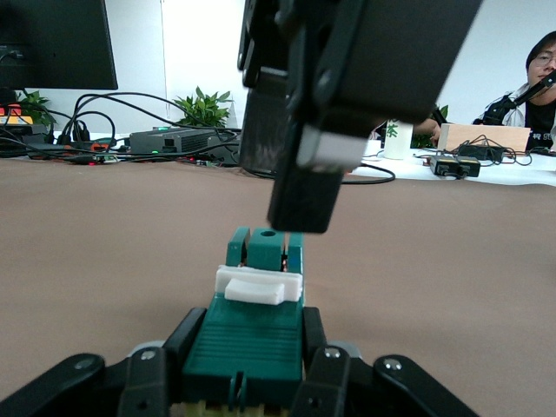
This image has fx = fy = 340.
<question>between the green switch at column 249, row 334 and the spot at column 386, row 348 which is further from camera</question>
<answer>The spot at column 386, row 348</answer>
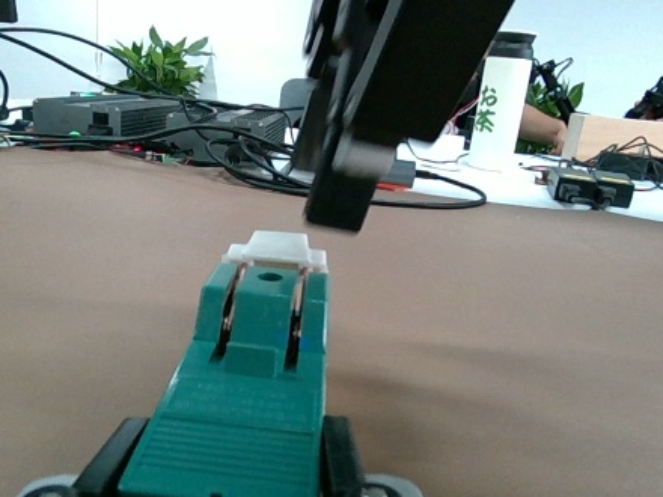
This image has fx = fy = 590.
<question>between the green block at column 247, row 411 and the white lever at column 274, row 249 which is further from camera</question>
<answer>The white lever</answer>
